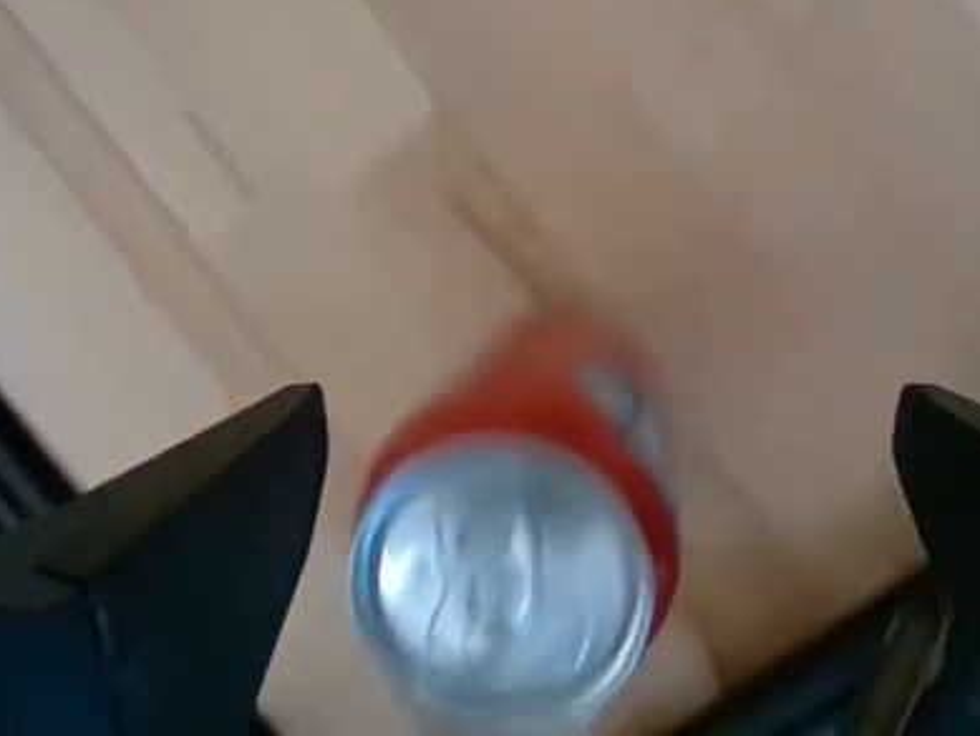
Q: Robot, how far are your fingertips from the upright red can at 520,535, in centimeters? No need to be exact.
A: 5 cm
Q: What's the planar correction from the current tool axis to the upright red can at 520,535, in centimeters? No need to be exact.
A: left by 2 cm; down by 4 cm
